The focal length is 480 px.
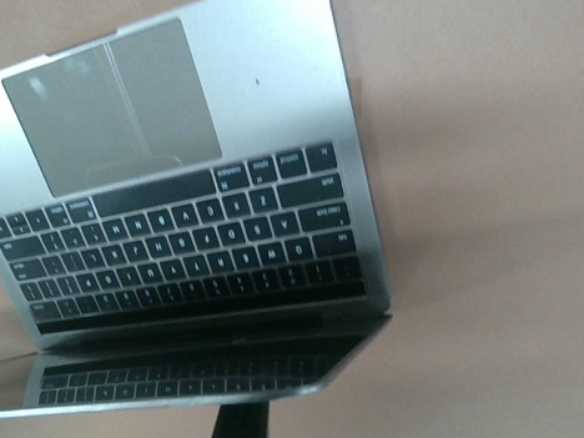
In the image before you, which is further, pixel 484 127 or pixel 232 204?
pixel 232 204

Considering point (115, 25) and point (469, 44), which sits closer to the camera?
point (469, 44)

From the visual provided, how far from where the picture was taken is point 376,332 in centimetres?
27.1

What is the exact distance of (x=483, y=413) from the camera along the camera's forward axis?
344mm

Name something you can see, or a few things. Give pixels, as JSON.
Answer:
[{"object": "dark screen", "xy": [191, 378]}]

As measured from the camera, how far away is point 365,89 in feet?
0.932

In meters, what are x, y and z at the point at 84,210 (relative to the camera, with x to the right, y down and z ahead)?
(-0.148, -0.006, 0.341)

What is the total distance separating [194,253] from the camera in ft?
1.101

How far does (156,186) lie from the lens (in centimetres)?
32.2

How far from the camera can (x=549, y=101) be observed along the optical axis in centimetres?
26.8

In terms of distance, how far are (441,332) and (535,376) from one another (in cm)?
7.1

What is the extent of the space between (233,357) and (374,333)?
8.4cm

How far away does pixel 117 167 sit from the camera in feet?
1.062

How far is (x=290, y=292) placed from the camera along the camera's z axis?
33.0 cm

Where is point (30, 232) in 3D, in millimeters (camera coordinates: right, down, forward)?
(-198, 10, 359)

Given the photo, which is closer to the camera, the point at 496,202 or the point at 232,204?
the point at 496,202

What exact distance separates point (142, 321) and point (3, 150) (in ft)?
0.520

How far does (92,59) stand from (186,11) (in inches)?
2.74
